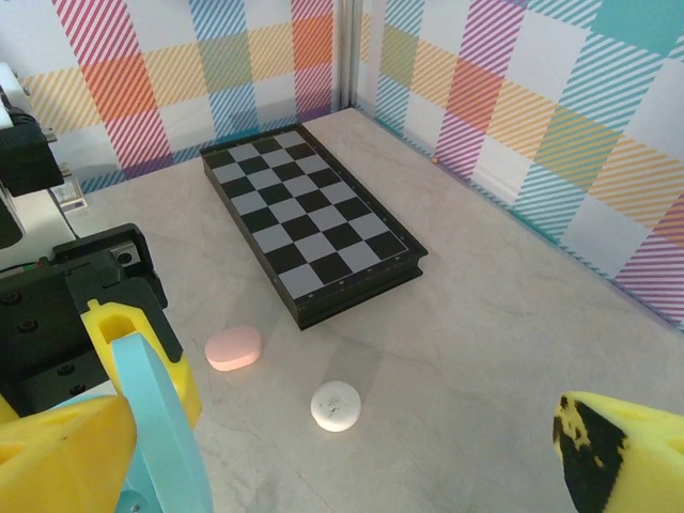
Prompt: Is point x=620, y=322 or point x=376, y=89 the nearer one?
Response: Point x=620, y=322.

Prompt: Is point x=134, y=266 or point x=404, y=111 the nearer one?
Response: Point x=134, y=266.

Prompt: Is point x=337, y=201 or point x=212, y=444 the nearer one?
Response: Point x=212, y=444.

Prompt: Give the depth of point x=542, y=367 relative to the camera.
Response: 46.5 centimetres.

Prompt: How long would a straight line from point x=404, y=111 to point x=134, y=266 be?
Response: 68.7 centimetres.

